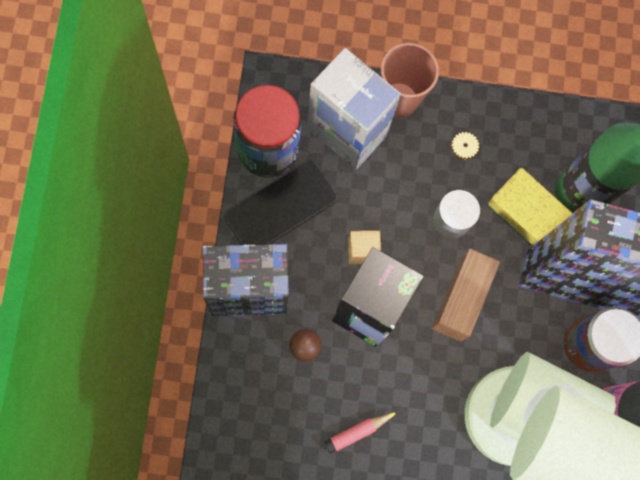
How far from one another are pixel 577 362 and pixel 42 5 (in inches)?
54.68

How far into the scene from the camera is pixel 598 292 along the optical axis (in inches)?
47.78

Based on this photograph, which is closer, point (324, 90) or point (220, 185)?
point (324, 90)

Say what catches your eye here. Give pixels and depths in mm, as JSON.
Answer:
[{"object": "phone", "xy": [281, 205], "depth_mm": 1301}, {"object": "ball", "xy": [305, 345], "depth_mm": 1226}]

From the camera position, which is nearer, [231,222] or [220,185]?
[231,222]

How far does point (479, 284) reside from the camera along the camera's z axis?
123.3 centimetres

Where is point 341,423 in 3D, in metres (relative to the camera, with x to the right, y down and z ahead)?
(0.029, 0.244, 1.248)

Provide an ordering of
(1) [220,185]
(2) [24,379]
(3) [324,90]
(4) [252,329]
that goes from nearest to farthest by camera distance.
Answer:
(2) [24,379] → (3) [324,90] → (4) [252,329] → (1) [220,185]

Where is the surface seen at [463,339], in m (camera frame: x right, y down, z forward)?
(0.192, 0.133, 1.257)

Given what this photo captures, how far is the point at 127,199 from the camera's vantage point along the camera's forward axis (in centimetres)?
134.9

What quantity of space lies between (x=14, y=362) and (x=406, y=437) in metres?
0.557

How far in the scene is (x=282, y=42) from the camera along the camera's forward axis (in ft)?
6.665

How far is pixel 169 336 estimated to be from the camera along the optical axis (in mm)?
1883

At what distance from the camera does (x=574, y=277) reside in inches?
46.21

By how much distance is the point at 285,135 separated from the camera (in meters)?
1.183

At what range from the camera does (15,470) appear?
949mm

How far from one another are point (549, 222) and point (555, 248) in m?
0.143

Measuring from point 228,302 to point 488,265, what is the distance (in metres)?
0.348
